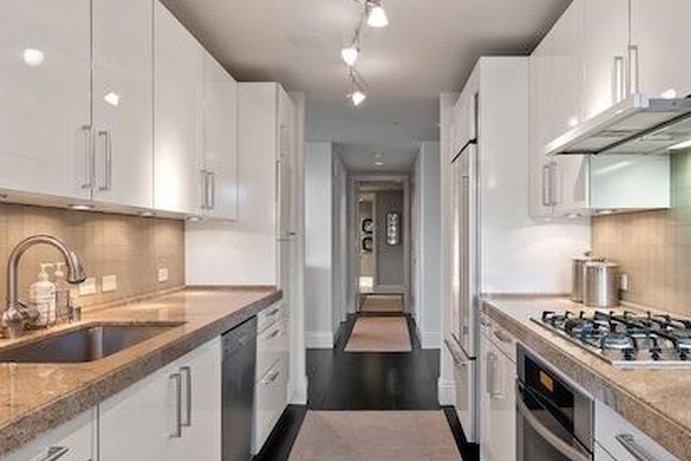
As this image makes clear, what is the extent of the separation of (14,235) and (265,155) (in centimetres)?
180

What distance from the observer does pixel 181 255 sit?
147 inches

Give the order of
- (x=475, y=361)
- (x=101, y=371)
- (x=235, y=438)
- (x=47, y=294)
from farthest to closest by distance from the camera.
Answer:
1. (x=475, y=361)
2. (x=235, y=438)
3. (x=47, y=294)
4. (x=101, y=371)

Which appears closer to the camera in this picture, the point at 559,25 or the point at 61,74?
the point at 61,74

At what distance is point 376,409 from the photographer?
13.3 ft

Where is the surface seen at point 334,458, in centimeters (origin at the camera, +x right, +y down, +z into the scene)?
(-6, 129, 314)

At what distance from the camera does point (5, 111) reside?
5.00ft

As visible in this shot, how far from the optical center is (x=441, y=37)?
10.8 feet

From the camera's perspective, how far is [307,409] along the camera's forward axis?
411 centimetres

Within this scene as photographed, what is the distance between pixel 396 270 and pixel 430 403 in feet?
26.5

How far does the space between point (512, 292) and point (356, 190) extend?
7.06 meters

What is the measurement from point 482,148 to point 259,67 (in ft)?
5.74

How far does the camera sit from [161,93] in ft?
8.51

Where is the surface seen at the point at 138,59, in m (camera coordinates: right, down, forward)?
(-0.82, -0.68, 2.35)

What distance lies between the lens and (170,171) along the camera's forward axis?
2683 mm

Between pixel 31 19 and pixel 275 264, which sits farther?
pixel 275 264

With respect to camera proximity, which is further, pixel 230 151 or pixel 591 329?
pixel 230 151

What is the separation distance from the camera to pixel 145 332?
2265 millimetres

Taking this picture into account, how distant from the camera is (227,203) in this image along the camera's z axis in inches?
137

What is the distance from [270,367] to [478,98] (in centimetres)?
200

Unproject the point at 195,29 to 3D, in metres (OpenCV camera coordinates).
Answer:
(-0.85, -1.15, 3.34)

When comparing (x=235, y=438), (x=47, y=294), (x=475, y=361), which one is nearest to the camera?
(x=47, y=294)

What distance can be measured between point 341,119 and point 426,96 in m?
1.20
